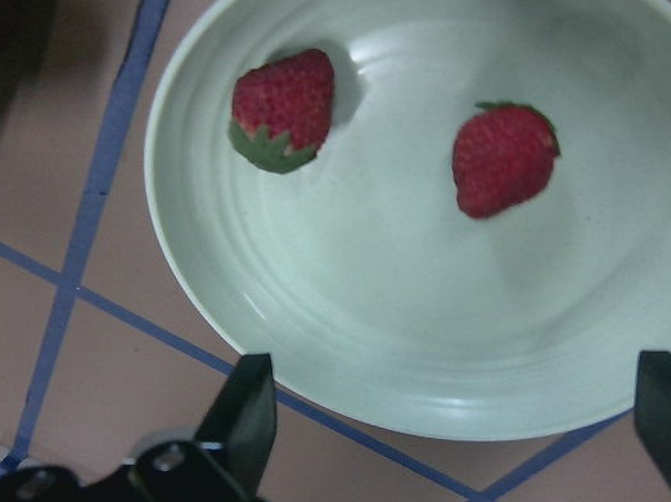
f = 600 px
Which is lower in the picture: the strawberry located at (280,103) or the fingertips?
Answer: the fingertips
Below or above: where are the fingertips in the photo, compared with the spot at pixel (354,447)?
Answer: above
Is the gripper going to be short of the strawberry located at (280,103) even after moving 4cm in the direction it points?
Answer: no
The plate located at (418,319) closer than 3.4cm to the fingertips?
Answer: no
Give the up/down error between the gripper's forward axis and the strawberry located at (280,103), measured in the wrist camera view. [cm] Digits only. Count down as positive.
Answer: -6.7
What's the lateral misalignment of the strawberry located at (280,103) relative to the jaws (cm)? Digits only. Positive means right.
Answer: -4.9
